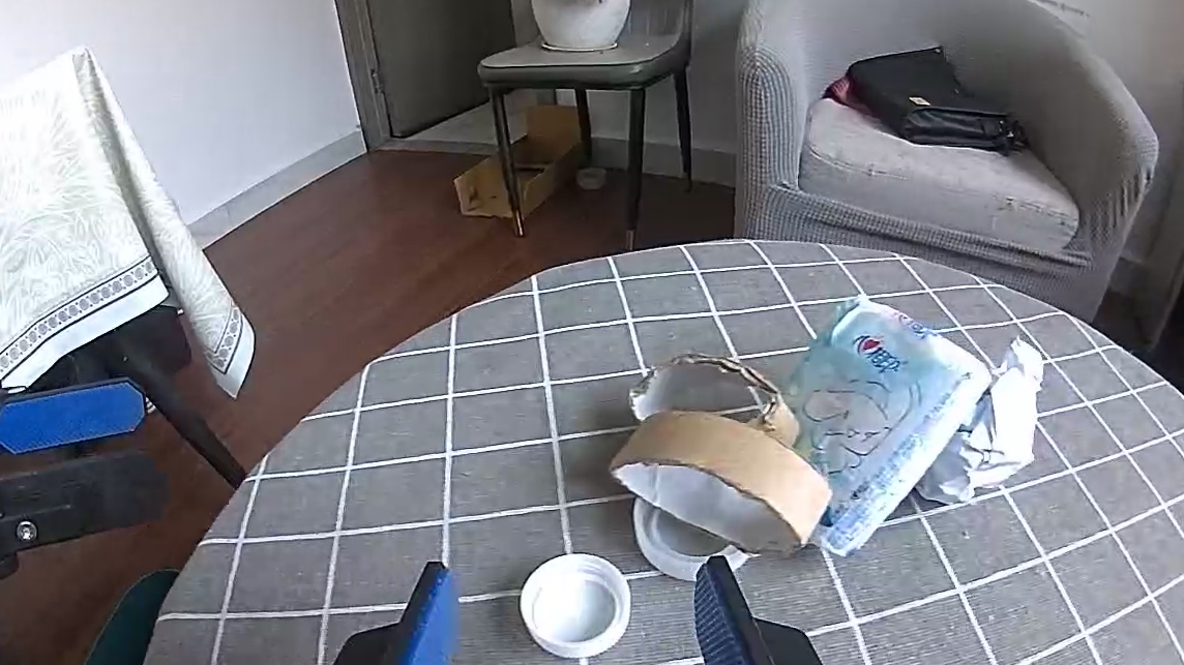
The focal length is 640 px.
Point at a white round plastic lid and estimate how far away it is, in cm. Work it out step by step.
Location: (573, 604)
Opposite edges: (521, 606), (629, 606)
Apparent size = 629 − 521 = 108 px
True size ≈ 3.2 cm
Depth = focal length × true size ÷ apparent size = 640 × 3.2 ÷ 108 = 19.0 cm
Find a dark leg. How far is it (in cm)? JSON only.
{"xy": [499, 99], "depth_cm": 132.7}
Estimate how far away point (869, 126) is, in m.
0.96
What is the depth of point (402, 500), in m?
0.22
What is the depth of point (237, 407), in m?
1.12
